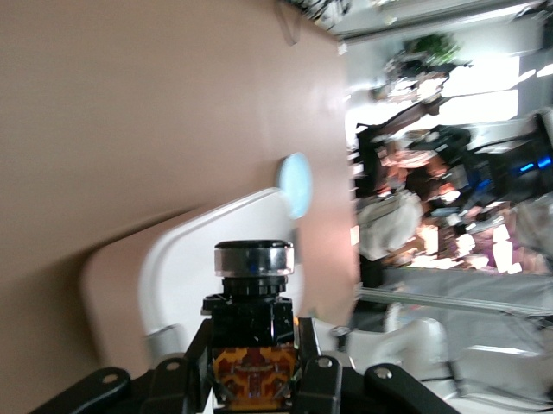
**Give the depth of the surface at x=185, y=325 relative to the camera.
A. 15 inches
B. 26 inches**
A

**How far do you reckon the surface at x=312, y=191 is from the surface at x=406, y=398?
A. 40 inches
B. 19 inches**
A

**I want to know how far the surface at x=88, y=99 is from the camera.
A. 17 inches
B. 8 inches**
A

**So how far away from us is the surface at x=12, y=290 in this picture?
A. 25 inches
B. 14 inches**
B

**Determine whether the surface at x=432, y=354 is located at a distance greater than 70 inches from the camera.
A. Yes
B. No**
B

